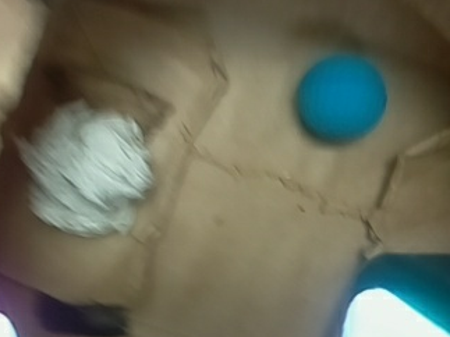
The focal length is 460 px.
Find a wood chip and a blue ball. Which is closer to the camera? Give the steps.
Wood chip: at (82, 318), depth ≈ 23.6 cm
Blue ball: at (343, 96), depth ≈ 21.3 cm
Compare the depths: 21.3 < 23.6
Closer: blue ball
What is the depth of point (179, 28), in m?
0.238
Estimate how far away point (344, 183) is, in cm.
23.6
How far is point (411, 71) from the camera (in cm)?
23.4
